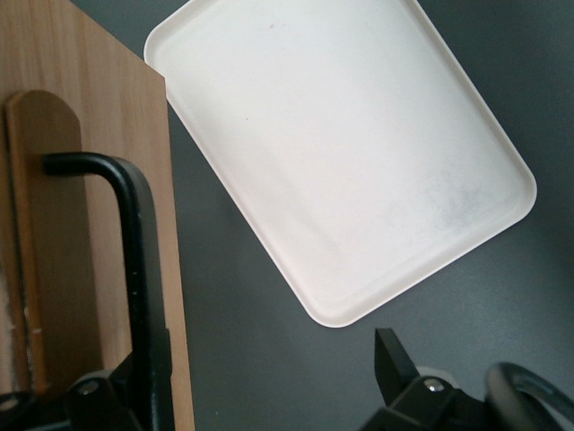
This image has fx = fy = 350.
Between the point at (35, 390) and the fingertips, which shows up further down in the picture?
the point at (35, 390)
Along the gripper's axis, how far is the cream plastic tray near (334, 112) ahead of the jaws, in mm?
229
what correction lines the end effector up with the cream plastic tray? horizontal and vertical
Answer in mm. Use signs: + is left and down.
[-53, -134]
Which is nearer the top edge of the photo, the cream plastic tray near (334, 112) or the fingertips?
the cream plastic tray near (334, 112)
